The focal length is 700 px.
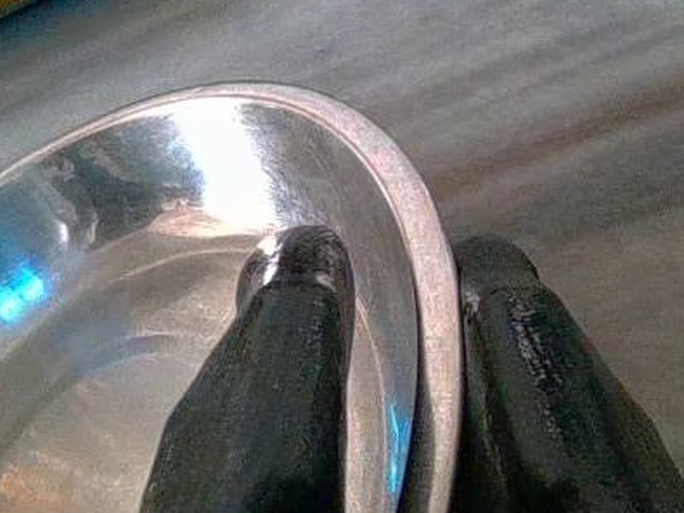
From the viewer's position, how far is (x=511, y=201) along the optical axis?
0.124m

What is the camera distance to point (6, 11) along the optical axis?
0.948ft

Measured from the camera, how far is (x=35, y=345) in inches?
6.76

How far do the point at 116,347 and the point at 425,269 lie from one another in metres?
0.094

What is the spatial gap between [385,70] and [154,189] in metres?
0.062

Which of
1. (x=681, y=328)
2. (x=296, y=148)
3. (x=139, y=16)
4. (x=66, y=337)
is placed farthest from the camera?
(x=139, y=16)

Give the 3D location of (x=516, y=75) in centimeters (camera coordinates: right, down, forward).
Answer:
(3.8, -3.9, 14.8)

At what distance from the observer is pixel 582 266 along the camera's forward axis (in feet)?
0.361

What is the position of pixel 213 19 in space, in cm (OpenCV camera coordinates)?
(-4.1, -7.6, 22.0)

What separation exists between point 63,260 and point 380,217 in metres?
0.096

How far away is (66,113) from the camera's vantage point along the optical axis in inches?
8.23

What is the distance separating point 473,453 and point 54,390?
12.1 centimetres

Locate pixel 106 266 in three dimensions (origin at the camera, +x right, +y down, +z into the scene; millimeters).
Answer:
(-58, 2, 173)

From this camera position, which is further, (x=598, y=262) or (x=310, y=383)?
(x=598, y=262)

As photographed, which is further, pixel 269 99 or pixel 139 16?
pixel 139 16

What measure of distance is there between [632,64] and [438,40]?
0.155 feet

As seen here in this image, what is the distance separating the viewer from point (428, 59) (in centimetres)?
16.2

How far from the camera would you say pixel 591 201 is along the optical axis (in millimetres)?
119

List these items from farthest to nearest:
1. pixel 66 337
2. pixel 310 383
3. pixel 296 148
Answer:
pixel 66 337 → pixel 296 148 → pixel 310 383

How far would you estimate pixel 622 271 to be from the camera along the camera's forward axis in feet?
0.353

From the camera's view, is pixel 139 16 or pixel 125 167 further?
pixel 139 16

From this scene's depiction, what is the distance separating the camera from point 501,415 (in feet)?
0.226
